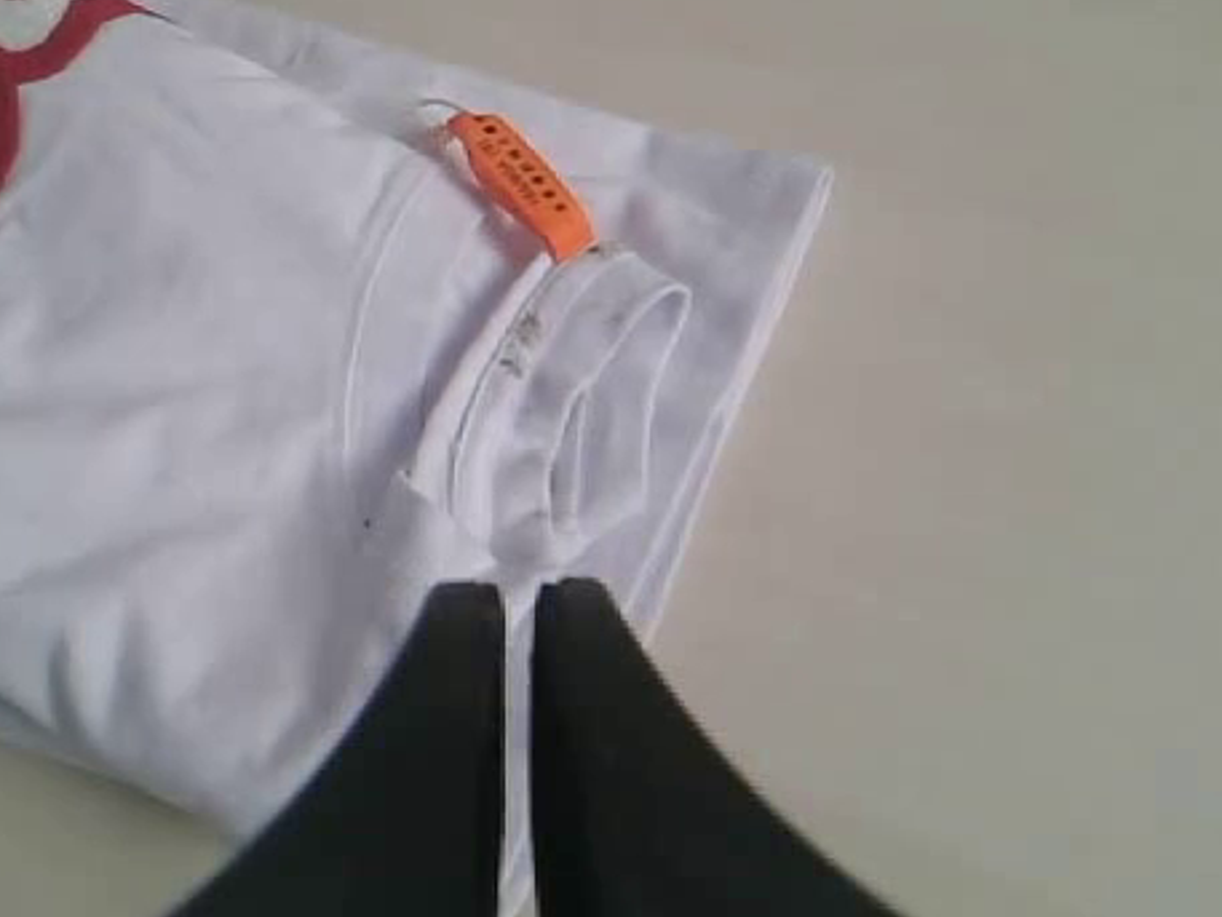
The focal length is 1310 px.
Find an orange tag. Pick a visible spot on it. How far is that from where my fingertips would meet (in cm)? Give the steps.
Where the fingertips would meet: pixel (525, 685), depth ≈ 12.0 cm
Orange tag: pixel (509, 169), depth ≈ 35.9 cm
Ahead = object depth - fingertip depth = 35.9 - 12.0 = 23.9 cm
Right of the fingertips ≈ -0.1 cm
Down from the fingertips ≈ -7.3 cm
Total distance = √(ahead² + right² + down²) = √(23.9² + (-0.1)² + (-7.3)²) = 25.0 cm
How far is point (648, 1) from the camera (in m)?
0.423
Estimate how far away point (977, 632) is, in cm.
31.1
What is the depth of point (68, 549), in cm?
31.0
